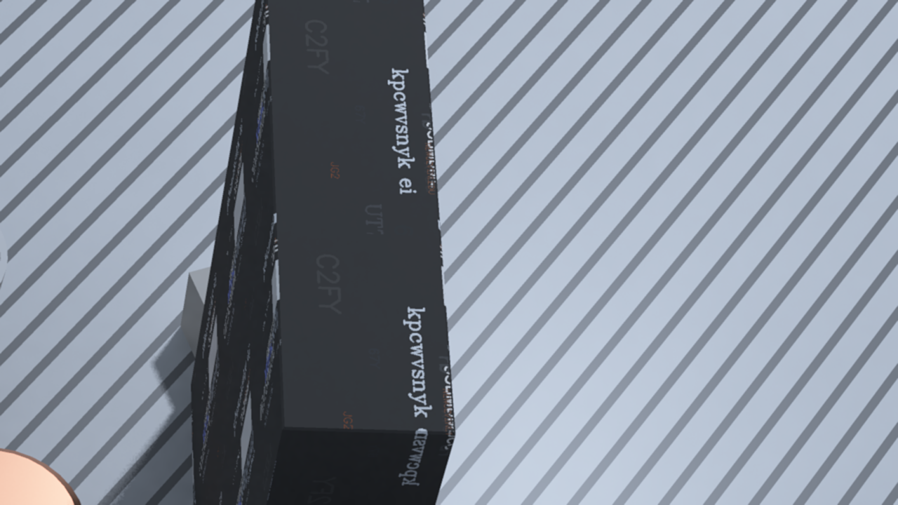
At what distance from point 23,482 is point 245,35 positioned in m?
0.30

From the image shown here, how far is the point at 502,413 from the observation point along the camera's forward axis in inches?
60.10

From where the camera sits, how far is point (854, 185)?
1.64m

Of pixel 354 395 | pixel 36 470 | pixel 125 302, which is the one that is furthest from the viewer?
pixel 125 302

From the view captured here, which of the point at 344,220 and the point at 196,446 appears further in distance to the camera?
the point at 196,446

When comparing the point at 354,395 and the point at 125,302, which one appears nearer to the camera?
the point at 354,395

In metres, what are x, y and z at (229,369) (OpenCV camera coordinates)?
(-0.087, 0.046, 1.338)

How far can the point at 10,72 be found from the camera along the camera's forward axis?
1.60 metres

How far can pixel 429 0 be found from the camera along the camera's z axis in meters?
1.66

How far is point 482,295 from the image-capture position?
1.56 meters

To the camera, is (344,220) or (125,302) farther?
(125,302)

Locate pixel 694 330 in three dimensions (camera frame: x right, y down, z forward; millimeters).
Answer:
(114, 36, 1570)

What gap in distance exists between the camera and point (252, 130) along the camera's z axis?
128.1cm

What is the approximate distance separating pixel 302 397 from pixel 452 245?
0.43 metres

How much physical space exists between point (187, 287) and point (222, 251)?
11.8 centimetres

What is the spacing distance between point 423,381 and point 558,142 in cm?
47.1

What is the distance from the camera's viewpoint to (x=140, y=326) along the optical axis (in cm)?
152.4

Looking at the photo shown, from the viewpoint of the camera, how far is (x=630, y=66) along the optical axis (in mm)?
1656

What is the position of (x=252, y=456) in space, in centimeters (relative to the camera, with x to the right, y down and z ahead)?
(-7.2, 7.5, 123.6)

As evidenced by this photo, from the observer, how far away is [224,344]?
1359 millimetres

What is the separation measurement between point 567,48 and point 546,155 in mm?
68

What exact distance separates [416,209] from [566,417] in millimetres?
342

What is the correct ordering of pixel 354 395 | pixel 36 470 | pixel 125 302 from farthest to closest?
pixel 125 302, pixel 36 470, pixel 354 395
